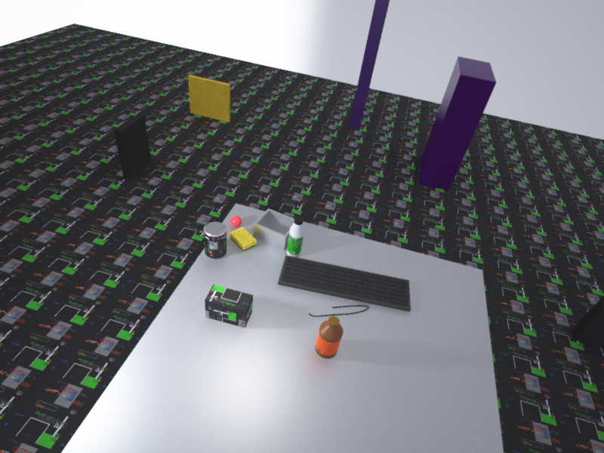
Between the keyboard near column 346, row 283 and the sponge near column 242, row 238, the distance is 39 centimetres.
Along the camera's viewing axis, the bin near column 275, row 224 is 151 centimetres out.
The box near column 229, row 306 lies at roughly 111 centimetres from the camera.
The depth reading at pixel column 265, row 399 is 100 centimetres.
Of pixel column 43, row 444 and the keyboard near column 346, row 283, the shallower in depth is the keyboard near column 346, row 283.
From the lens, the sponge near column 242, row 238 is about 140 centimetres away.
